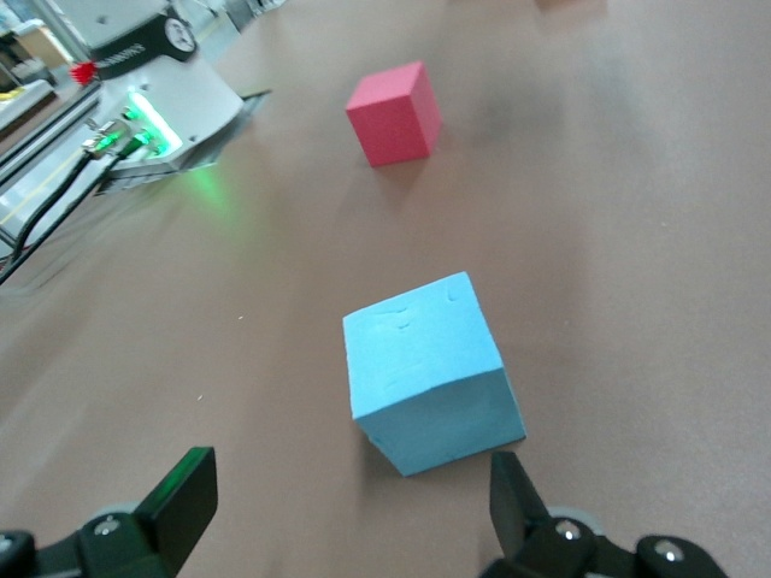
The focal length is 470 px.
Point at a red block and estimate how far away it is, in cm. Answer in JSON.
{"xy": [392, 108], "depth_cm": 38.7}
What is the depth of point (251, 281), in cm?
38.2
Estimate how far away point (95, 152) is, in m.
0.591
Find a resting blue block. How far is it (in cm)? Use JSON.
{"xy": [431, 396], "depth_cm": 18.5}
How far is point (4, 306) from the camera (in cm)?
51.5
